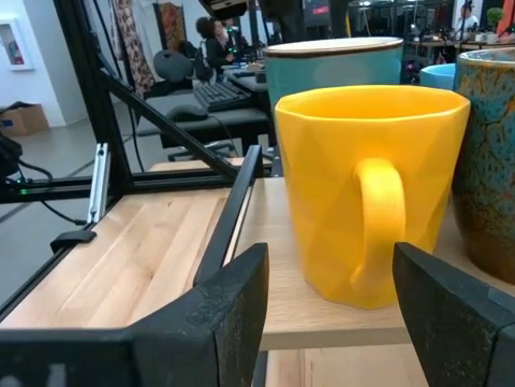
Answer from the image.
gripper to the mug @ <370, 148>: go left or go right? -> right
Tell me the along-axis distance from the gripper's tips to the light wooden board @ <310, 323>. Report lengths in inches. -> roughly 1.6 in
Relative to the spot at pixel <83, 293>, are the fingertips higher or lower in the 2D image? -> higher
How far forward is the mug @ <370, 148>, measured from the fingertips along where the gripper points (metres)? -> roughly 0.033 m
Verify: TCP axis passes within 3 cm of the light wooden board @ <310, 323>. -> no
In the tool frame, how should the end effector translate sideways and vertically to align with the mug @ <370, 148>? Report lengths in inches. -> 0.6 in right; 1.0 in up
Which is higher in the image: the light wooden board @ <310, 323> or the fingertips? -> the fingertips
